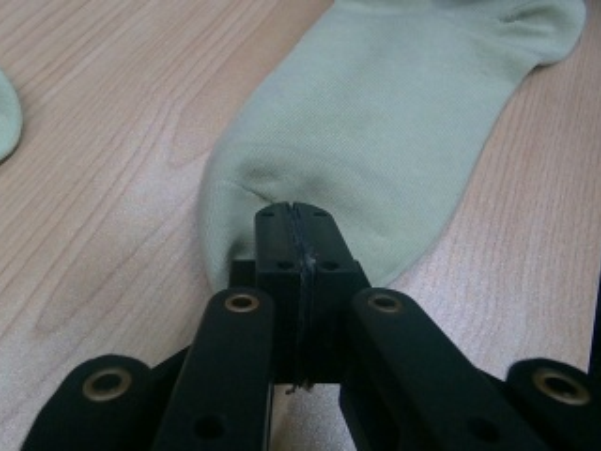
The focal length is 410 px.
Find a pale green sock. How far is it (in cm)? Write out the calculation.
Location: (357, 132)
Edge pixels: (283, 62), (462, 190)
Apparent span = √((462 - 283)² + (190 - 62)²) = 220 px
Actual span ≈ 7.5 cm
Distance = focal length · actual span / apparent span = 410 · 7.5 / 220 = 14.0 cm
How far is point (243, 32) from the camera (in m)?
0.160
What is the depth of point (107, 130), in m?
0.133
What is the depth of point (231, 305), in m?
0.069
